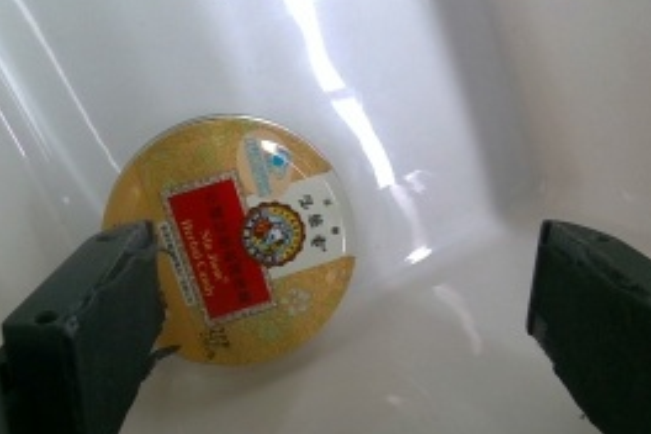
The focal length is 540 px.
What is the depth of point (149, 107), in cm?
15.6
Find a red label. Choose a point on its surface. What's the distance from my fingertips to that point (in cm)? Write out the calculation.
Where the fingertips would meet: at (344, 255), depth ≈ 11.2 cm
Red label: at (230, 237), depth ≈ 14.8 cm
Forward = object depth - fingertip depth = 14.8 - 11.2 = 3.6 cm
Right of the fingertips ≈ -2.9 cm
Down from the fingertips ≈ -0.3 cm
Straight-line distance = sqrt(forward^2 + right^2 + down^2) = sqrt(3.6^2 + (-2.9)^2 + (-0.3)^2) = 4.6 cm
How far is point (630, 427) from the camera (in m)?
0.073
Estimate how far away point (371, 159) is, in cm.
16.9
